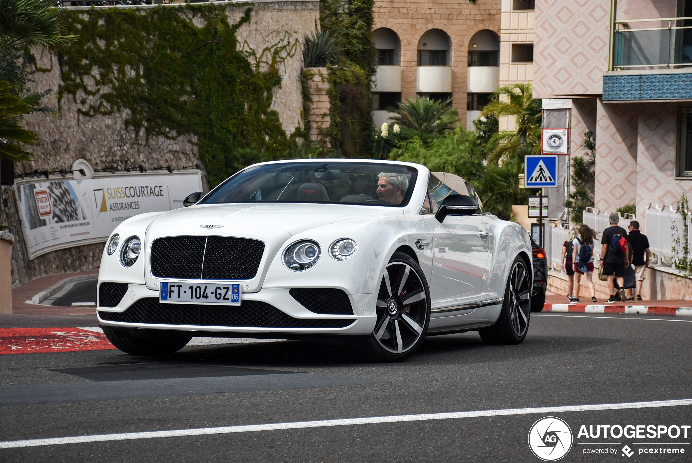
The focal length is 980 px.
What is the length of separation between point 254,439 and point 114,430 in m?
0.63

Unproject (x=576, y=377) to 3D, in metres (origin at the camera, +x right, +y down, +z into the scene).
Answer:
(1.50, 0.95, 6.40)

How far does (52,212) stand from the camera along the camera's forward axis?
29.5 m

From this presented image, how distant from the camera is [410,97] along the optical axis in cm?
7331

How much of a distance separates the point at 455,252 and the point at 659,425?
340cm

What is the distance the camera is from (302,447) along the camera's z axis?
408 cm

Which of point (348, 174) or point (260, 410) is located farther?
point (348, 174)

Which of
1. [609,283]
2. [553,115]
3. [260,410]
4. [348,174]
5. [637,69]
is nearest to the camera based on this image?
[260,410]

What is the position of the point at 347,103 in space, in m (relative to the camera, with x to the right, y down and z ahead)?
(0.07, -6.35, 48.81)

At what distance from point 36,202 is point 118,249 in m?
22.8

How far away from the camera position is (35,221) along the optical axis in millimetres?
28156

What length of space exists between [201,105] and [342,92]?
10.2 meters

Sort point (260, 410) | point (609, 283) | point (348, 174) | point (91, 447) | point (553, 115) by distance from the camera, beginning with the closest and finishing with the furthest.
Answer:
point (91, 447)
point (260, 410)
point (348, 174)
point (609, 283)
point (553, 115)

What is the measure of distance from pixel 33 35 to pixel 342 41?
3615 centimetres

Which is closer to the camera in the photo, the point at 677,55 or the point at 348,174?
the point at 348,174

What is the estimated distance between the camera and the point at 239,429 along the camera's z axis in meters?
4.38

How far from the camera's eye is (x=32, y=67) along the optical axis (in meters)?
30.4

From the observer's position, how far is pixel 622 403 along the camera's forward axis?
530cm

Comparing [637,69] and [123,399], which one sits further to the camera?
[637,69]

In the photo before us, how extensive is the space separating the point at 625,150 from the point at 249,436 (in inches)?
928

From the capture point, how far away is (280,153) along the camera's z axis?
44.4 m

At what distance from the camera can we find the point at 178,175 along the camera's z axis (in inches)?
1481

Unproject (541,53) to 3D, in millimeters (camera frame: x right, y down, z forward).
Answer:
(5370, -4891, 27062)
